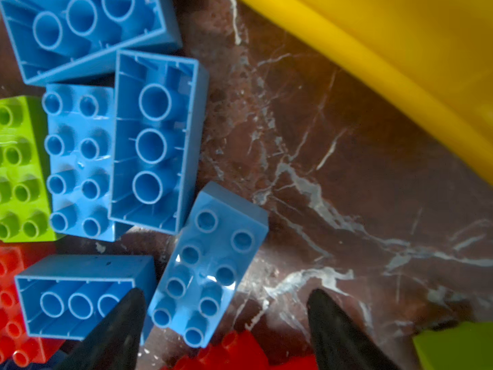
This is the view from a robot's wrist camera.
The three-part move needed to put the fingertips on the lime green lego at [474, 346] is 0.101 metres right, 0.014 metres down and 0.009 metres back.
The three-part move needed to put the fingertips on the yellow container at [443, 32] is 0.052 metres right, 0.090 metres up and 0.001 metres forward.
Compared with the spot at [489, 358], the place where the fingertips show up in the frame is higher.
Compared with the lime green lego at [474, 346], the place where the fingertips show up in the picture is higher.
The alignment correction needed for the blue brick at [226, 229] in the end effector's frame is 0.000 metres right and 0.026 metres up.
